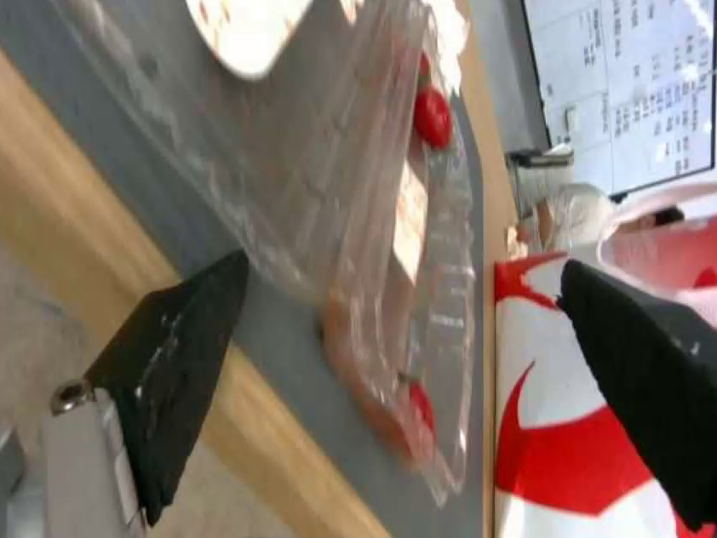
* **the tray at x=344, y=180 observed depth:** 184 mm
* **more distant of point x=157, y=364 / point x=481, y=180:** Point x=481, y=180
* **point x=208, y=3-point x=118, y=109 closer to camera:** Point x=118, y=109
